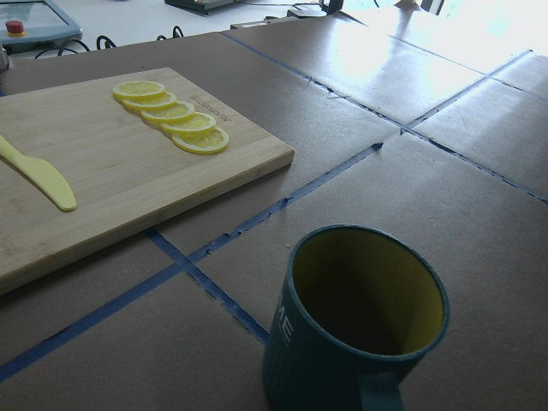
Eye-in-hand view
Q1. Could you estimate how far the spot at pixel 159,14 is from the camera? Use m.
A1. 1.062 m

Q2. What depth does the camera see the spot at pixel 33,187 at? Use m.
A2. 0.320 m

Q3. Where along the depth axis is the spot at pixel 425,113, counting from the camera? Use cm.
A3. 62.2 cm

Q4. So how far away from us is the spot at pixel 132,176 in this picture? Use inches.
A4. 13.9 in

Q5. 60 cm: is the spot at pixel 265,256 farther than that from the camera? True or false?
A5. false

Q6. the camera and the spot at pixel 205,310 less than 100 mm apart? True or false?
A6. false

